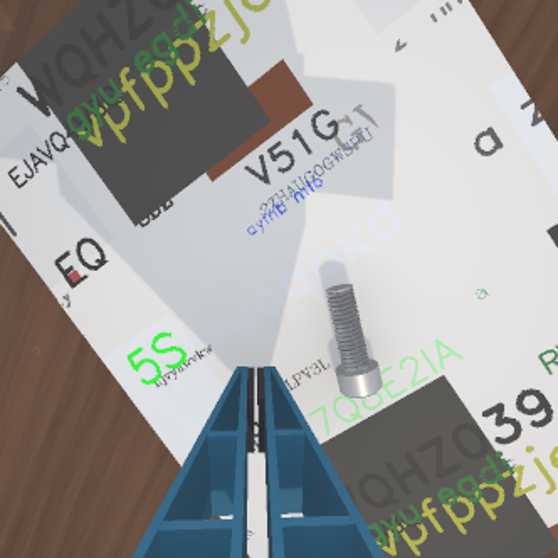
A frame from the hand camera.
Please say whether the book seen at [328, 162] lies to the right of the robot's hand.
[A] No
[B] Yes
B
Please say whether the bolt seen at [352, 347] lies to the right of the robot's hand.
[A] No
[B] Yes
B
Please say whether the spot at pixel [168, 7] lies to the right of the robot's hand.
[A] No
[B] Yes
A
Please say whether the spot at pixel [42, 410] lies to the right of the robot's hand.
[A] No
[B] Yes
A
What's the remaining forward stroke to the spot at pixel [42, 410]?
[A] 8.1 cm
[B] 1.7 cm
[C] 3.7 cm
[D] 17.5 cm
C
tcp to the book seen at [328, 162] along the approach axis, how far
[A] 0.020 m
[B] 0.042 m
A
